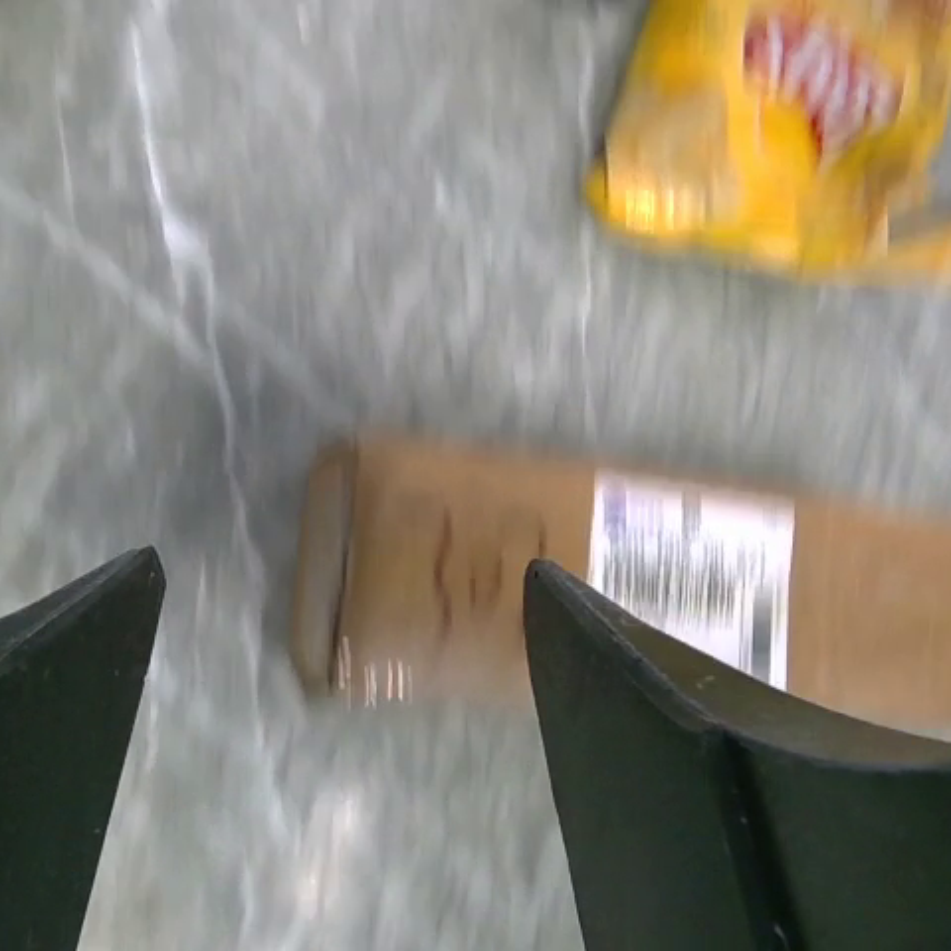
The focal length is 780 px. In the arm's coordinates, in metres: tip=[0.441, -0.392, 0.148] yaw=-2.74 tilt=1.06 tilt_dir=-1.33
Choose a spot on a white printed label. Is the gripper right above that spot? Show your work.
White printed label: pixel (692, 559)
Going straight down, the gripper lands at: (256, 586)
Offset right in the picture ≈ 0.124 m
Offset up in the picture ≈ 0.009 m
Picture right, in the arm's axes = (cos(yaw), sin(yaw)) = (cos(-2.74), sin(-2.74)) = (-0.920, -0.391)
Picture up, in the arm's axes = (-sin(yaw), cos(yaw)) = (0.391, -0.920)
Move = offset right × picture right + offset up × picture up = 0.124 × (-0.920, -0.391) + 0.009 × (0.391, -0.920) = (-0.111, -0.057) m
Target = tip + move = (0.441, -0.392) + (-0.111, -0.057) = (0.330, -0.449) m
Distance to move = √((-0.111)² + (-0.057)²) = 0.125 m
Lined up (within 0.02 m)? 0.125 ≥ 0.02, so no
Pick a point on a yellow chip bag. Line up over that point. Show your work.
Yellow chip bag: pixel (779, 123)
Going straight down, the gripper lands at: (256, 586)
Offset right in the picture ≈ 0.201 m
Offset up in the picture ≈ 0.189 m
Picture right, in the arm's axes = (cos(yaw), sin(yaw)) = (cos(-2.74), sin(-2.74)) = (-0.920, -0.391)
Picture up, in the arm's axes = (-sin(yaw), cos(yaw)) = (0.391, -0.920)
Move = offset right × picture right + offset up × picture up = 0.201 × (-0.920, -0.391) + 0.189 × (0.391, -0.920) = (-0.111, -0.252) m
Target = tip + move = (0.441, -0.392) + (-0.111, -0.252) = (0.330, -0.644) m
Distance to move = √((-0.111)² + (-0.252)²) = 0.275 m
Lined up before the move (within 0.02 m)? 0.275 ≥ 0.02, so no
